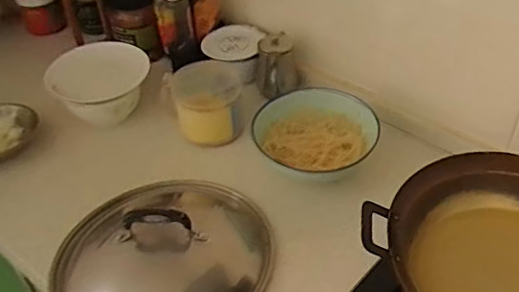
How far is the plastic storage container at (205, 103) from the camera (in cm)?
97.6
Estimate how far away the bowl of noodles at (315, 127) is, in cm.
92.3
